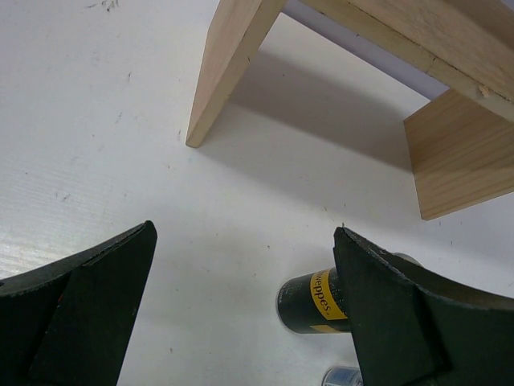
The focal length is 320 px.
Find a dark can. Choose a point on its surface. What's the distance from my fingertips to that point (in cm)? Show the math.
Where the fingertips would meet: pixel (243, 232), depth ≈ 14.9 cm
Dark can: pixel (309, 301), depth ≈ 27.9 cm
Ahead = object depth - fingertip depth = 27.9 - 14.9 = 13.0 cm
Right of the fingertips ≈ 5.4 cm
Down from the fingertips ≈ 7.7 cm
Straight-line distance = √(ahead² + right² + down²) = √(13.0² + 5.4² + 7.7²) = 16.0 cm
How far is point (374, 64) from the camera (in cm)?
60.1
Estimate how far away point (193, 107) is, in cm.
36.7
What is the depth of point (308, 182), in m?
0.412
